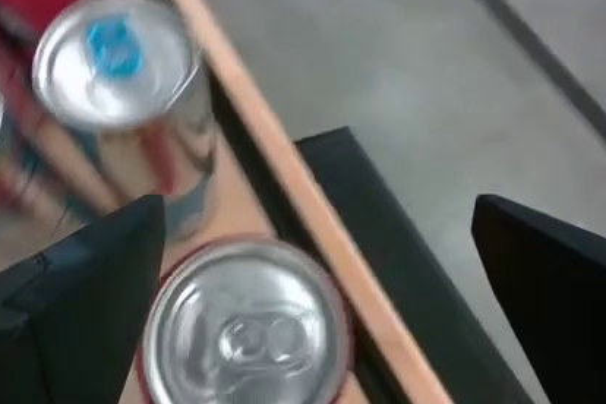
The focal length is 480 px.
Question: When the blue-tabbed can located at (114, 63) and the silver-topped can located at (246, 327) are slid together sideways, which edge of the blue-tabbed can located at (114, 63) makes contact, right or left?
Answer: Right

Question: To drag a selection box from the center of the blue-tabbed can located at (114, 63) to the center of the silver-topped can located at (246, 327) in top-origin pixel coordinates, would the y displacement be positive or negative?
Answer: Positive

Question: If some code reports x(the silver-topped can located at (246, 327)) < x(the blue-tabbed can located at (114, 63)) for this photo, which way across the image, left or right, does its x-axis run?
Answer: Left

